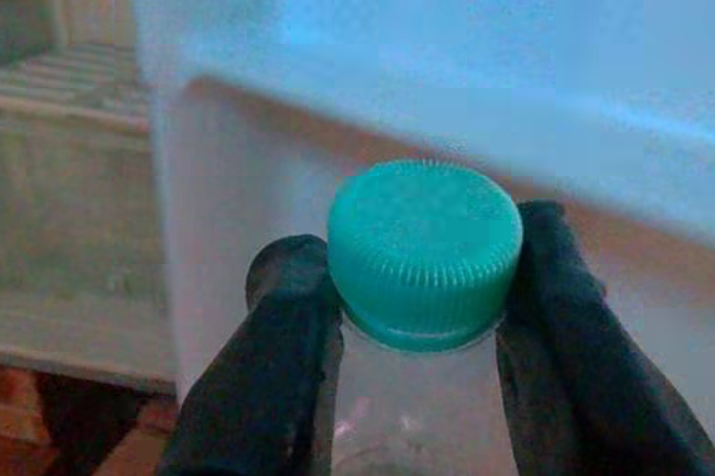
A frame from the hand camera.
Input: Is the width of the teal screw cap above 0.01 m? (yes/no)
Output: yes
